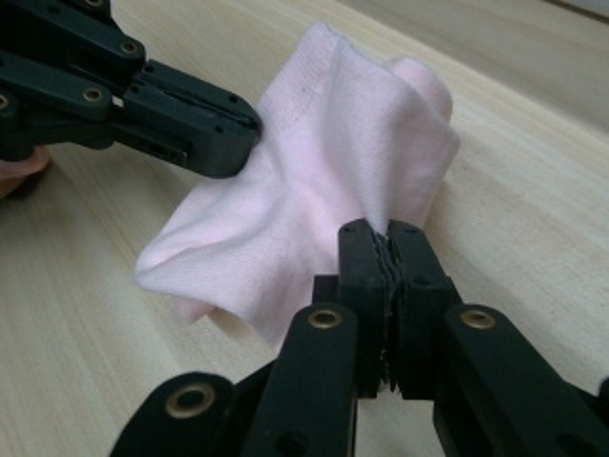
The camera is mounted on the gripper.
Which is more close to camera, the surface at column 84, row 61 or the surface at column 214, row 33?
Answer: surface at column 84, row 61
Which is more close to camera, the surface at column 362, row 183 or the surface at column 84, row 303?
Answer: surface at column 362, row 183
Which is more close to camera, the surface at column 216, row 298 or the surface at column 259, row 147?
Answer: surface at column 216, row 298
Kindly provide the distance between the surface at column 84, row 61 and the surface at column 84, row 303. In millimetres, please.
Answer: 88
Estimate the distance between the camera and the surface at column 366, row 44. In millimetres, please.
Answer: 178
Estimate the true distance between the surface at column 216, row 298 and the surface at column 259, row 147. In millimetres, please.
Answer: 56
